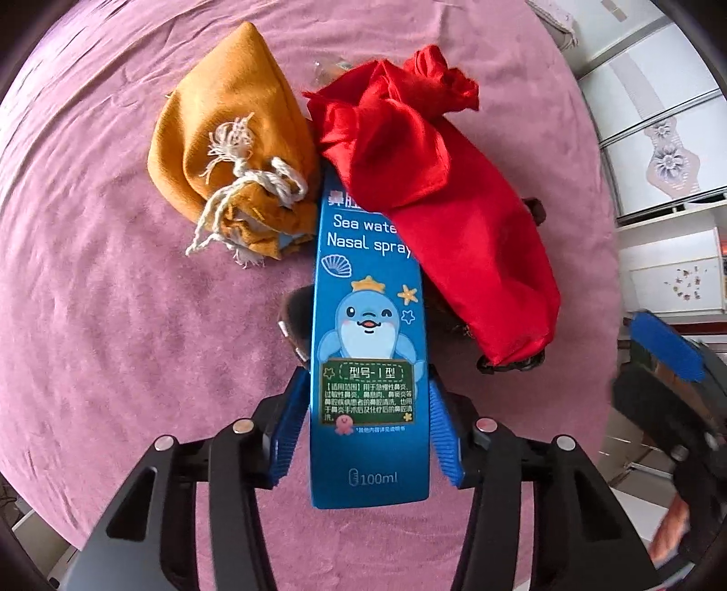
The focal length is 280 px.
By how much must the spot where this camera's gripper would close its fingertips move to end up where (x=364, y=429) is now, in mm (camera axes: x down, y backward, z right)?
(10, 37, 0)

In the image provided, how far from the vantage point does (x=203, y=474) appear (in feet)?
0.203

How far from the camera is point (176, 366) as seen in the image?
0.473ft

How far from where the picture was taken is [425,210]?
0.111 metres

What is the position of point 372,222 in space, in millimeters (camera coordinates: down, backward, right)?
(-36, -121, 4)

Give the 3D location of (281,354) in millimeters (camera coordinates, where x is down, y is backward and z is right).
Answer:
(30, -160, -50)

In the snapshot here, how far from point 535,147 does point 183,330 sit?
36.9 cm

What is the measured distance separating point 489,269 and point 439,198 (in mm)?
37

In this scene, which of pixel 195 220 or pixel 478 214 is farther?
pixel 195 220

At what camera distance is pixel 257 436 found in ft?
0.247

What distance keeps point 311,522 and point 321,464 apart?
0.124 meters

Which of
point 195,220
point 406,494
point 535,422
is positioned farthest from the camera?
point 535,422

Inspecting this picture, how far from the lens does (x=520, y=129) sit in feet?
0.753

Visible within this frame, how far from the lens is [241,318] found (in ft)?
0.513

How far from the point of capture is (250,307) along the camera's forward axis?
0.158 metres

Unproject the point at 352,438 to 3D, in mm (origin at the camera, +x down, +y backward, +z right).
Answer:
(48, -91, -4)

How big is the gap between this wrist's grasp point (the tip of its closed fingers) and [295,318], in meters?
0.045

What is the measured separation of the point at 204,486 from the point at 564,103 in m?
0.649

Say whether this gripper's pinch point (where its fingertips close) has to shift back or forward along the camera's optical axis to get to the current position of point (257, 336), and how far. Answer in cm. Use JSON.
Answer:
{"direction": "forward", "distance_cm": 2.7}

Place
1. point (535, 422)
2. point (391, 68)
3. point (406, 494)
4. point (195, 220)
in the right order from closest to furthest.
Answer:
point (406, 494) → point (391, 68) → point (195, 220) → point (535, 422)

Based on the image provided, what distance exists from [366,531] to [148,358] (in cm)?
19.9

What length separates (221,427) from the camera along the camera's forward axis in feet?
0.486

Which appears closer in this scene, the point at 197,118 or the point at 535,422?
the point at 197,118

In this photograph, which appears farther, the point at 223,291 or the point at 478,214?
the point at 223,291

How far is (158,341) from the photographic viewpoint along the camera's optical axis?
14.2cm

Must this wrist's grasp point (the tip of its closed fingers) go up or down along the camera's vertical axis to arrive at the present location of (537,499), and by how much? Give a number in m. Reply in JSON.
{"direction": "down", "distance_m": 0.022}

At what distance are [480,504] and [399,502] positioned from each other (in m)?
0.049
